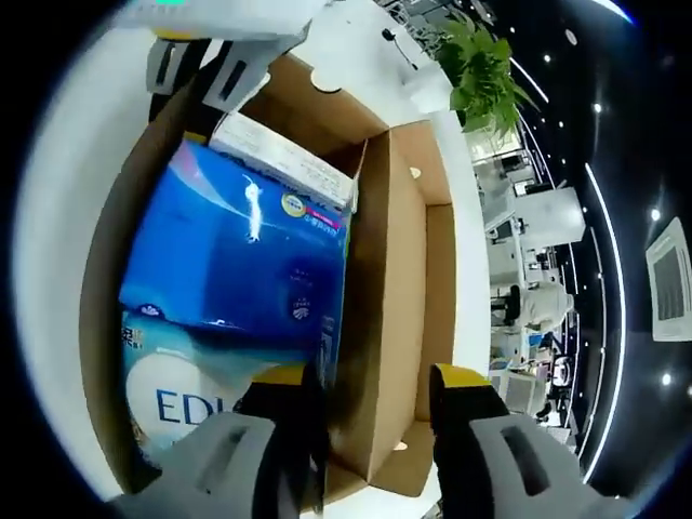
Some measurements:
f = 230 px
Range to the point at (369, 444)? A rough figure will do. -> Its depth is about 12 centimeters.
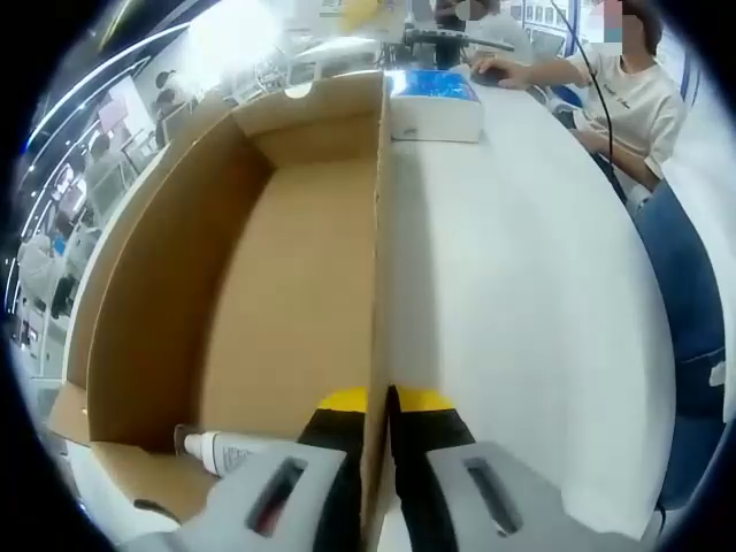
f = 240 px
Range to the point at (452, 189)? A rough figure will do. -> Its depth is about 19 centimeters.
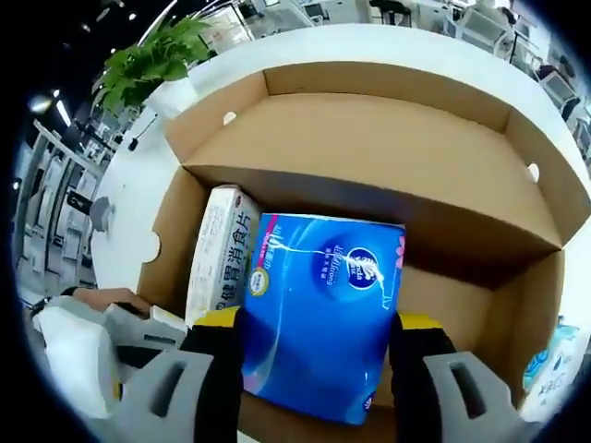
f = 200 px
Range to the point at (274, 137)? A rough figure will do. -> Its depth is about 13 centimeters.
